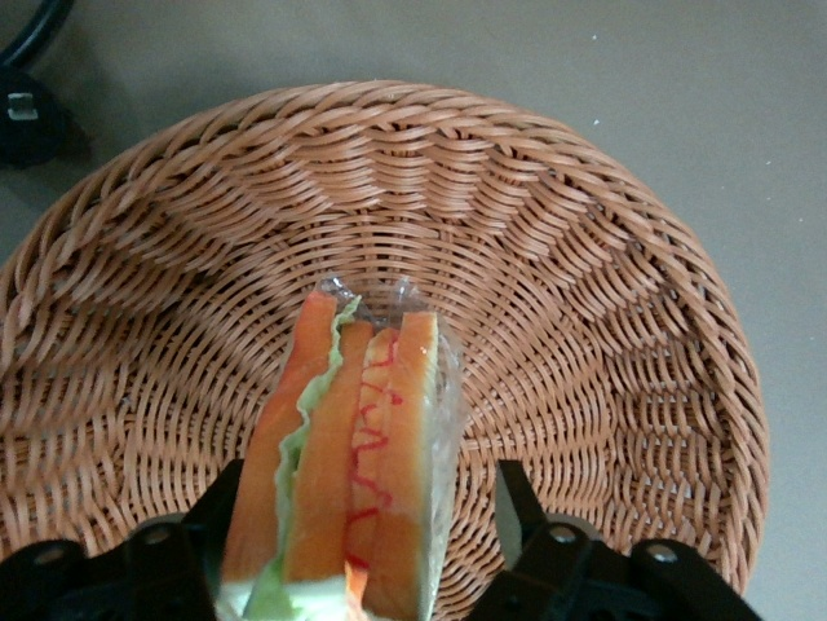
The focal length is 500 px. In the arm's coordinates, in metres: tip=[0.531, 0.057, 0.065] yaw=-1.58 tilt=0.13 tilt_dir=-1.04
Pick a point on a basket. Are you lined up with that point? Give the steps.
Basket: at (153, 291)
Where the gripper would land: (379, 477)
Offset right in the image: about -0.083 m
Offset up in the image: about 0.060 m
Image right, in the arm's axes = (cos(yaw), sin(yaw)) = (cos(-1.58), sin(-1.58)) = (-0.009, -1.000)
Image up, in the arm's axes = (-sin(yaw), cos(yaw)) = (1.000, -0.009)
Move = offset right * image right + offset up * image up = -0.083 * (-0.009, -1.000) + 0.060 * (1.000, -0.009) = (0.061, 0.082) m
Goal = tip + move = (0.531, 0.057) + (0.061, 0.082) = (0.592, 0.139) m
Length of the move = sqrt(0.061^2 + 0.082^2) = 0.102 m
Lined up (within 0.02 m)? 0.102 >= 0.02, so no
